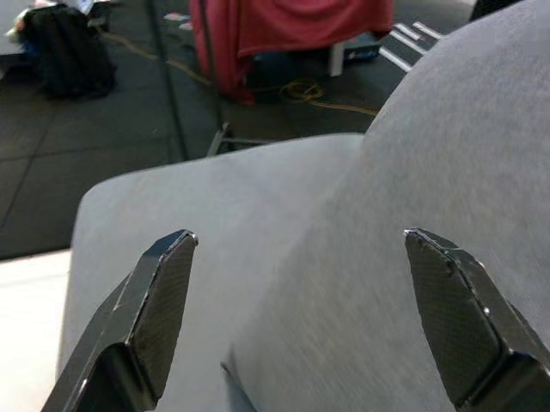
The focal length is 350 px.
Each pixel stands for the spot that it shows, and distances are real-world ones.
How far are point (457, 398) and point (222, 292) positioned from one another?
0.33 m

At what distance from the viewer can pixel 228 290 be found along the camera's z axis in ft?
1.28

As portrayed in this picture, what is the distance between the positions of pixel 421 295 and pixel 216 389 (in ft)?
0.85

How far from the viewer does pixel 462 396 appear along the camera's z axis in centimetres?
7.8

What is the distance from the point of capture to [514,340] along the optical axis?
0.07m

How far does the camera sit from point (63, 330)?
378mm

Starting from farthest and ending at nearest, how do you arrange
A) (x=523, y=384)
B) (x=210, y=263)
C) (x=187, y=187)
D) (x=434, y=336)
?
(x=187, y=187) > (x=210, y=263) > (x=434, y=336) > (x=523, y=384)

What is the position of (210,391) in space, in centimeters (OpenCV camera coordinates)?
(-5.6, 16.2, 30.3)

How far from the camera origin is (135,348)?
0.07 m

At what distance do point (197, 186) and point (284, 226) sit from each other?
0.521 feet

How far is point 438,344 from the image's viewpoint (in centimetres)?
8.9

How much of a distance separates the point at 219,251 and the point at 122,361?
0.38 meters

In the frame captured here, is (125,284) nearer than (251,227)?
Yes

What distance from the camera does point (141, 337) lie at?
0.228 feet

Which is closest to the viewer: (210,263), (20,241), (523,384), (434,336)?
(523,384)

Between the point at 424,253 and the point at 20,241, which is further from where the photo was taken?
the point at 20,241

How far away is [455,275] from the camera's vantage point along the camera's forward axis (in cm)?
8.4

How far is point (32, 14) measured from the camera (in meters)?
1.22

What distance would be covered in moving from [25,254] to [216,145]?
54.4cm

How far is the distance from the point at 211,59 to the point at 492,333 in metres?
0.92

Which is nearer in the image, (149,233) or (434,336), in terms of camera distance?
(434,336)

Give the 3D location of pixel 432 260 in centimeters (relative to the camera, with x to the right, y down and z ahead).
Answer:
(4.4, 1.5, 9.6)

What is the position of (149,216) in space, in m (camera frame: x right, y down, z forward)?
(-0.177, 0.016, 0.492)
